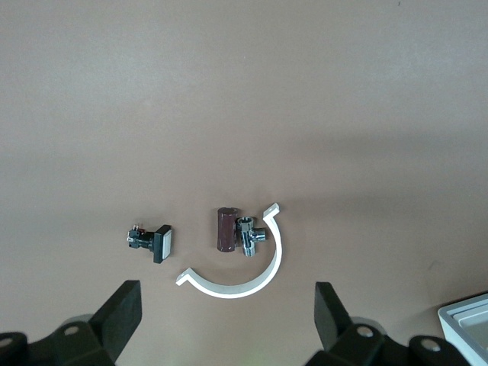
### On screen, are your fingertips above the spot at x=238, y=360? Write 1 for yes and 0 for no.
1

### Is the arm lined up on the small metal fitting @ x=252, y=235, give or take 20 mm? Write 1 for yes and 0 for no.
0

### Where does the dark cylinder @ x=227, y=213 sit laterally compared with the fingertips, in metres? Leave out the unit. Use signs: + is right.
-0.017

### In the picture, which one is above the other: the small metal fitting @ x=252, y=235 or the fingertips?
the small metal fitting @ x=252, y=235

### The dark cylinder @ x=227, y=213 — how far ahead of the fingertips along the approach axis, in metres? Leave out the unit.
0.260

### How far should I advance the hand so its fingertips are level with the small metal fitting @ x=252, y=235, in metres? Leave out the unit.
0.273

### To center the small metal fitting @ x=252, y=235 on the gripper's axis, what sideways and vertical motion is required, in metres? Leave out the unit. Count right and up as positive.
0.018, -0.036

